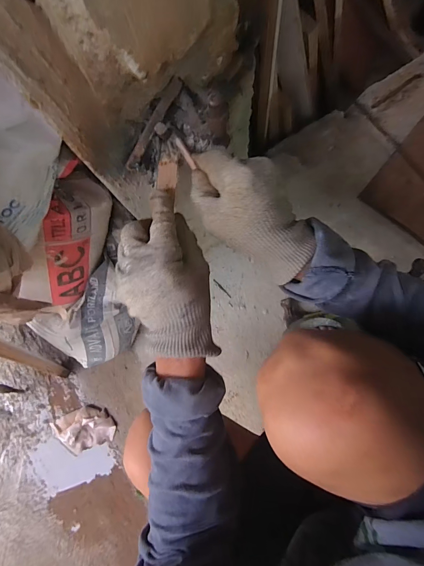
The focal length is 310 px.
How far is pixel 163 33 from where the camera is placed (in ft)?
0.624

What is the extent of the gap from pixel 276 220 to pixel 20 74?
0.213m

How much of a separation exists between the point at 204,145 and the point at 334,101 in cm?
78.6

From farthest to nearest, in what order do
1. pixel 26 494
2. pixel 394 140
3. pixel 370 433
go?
pixel 26 494 → pixel 394 140 → pixel 370 433

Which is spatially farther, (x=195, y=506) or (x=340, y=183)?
(x=340, y=183)

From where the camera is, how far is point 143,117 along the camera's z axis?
12.10 inches

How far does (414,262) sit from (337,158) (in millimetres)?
261

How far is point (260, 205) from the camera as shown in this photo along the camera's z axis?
26.8cm

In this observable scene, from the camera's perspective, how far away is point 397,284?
11.61 inches

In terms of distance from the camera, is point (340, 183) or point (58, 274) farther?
point (340, 183)

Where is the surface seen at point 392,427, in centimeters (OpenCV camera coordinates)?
(11.3, 9.0, 19.1)

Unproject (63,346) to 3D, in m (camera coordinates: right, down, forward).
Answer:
(-0.287, 0.123, 0.591)

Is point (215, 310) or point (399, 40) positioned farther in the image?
point (399, 40)

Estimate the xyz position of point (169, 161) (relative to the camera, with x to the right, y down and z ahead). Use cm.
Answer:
(-4.4, -12.7, 32.0)

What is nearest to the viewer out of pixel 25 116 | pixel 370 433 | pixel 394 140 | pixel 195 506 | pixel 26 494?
pixel 370 433

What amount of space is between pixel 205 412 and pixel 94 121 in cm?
28.1

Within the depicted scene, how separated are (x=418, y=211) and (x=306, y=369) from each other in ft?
1.805

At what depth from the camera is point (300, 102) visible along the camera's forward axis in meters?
0.659

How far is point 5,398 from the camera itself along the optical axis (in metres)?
0.785

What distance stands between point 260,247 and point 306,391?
0.438 ft

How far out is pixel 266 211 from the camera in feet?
0.890

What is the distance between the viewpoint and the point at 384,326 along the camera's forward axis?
11.86 inches

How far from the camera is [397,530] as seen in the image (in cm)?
22.9
